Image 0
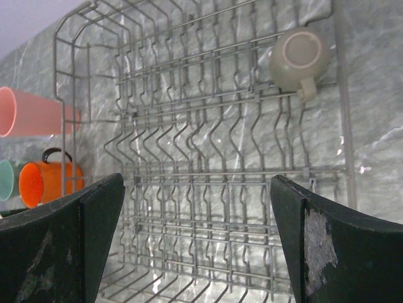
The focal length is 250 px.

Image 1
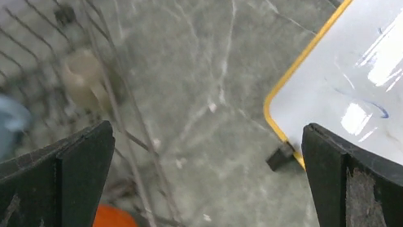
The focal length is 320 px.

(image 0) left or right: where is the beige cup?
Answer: Right.
